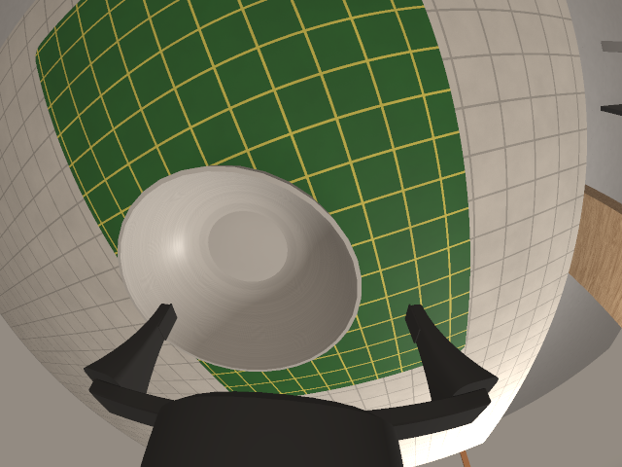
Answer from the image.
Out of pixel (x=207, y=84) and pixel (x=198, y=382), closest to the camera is pixel (x=207, y=84).
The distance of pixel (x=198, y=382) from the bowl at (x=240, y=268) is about 26 cm.
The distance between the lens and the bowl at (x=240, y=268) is 25 cm.
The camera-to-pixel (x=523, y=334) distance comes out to 33 cm.
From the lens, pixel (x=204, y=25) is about 15 cm away.
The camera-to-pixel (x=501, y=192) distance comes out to 22 cm.
